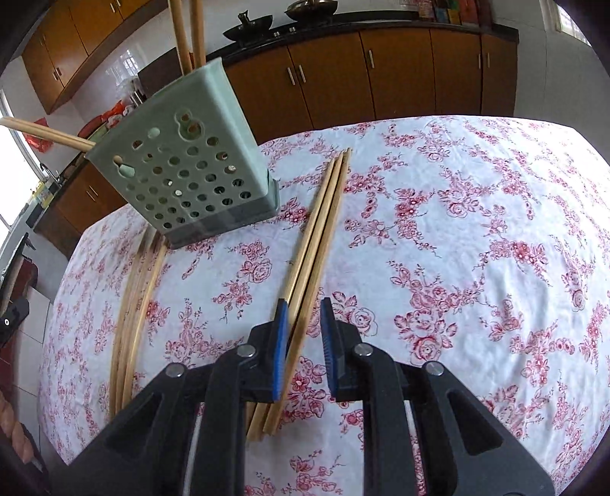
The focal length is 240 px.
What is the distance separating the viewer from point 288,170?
0.802 ft

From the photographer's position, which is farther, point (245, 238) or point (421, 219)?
point (245, 238)

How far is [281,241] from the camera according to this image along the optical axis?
0.611ft

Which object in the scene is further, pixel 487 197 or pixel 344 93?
pixel 344 93

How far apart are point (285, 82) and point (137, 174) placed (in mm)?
1159

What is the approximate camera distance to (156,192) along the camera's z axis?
0.17 meters

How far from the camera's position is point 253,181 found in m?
0.18

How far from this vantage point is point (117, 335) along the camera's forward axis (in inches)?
6.82

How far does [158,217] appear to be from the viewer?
0.19 meters

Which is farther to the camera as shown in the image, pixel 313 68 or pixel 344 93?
pixel 344 93

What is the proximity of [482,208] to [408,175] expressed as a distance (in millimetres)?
75

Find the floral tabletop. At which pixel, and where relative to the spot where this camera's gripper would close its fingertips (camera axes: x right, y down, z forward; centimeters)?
(476, 237), offset (12.7, -4.5, 1.0)

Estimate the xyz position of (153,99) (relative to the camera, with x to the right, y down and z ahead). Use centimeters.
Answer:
(-9.5, -9.5, 10.3)

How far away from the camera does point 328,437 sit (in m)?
0.10

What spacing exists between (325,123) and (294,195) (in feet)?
3.91

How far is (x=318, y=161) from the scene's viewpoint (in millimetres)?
241

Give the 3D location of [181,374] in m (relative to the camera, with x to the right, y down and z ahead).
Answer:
(-0.043, 0.044, 0.065)

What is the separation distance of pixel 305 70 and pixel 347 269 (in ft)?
3.94
